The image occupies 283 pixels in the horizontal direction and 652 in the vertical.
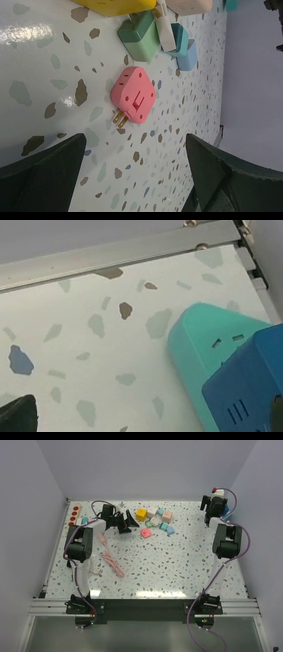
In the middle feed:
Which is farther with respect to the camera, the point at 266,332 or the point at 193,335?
the point at 193,335

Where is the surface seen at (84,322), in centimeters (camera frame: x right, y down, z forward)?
(-3.6, -0.2, 26.3)

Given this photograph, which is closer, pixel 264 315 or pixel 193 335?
pixel 193 335

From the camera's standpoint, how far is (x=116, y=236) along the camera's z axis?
1.019ft

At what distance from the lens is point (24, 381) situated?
24.2 cm

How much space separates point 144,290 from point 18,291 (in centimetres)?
8.3

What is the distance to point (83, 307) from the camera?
0.268 meters

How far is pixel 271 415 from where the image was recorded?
0.146m

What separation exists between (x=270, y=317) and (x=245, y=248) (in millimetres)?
65

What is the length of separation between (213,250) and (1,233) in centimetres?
14.6

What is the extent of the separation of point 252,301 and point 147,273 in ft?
0.248

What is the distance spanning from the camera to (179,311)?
27.3 centimetres

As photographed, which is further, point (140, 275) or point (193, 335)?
point (140, 275)

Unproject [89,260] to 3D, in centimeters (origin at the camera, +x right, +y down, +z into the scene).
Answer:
(-3.8, -4.7, 29.8)

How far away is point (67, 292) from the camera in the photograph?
0.272m

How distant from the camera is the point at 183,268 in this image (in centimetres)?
28.9

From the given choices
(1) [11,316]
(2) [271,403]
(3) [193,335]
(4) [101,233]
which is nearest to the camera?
(2) [271,403]

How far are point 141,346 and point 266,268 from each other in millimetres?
130

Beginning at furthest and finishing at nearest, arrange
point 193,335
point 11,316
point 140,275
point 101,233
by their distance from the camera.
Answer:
point 101,233 > point 140,275 > point 11,316 > point 193,335

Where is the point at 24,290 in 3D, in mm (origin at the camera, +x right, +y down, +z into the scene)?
(-76, -23, 270)

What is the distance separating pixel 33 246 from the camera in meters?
0.290

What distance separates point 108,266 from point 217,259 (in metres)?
0.079

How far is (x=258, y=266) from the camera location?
321 mm
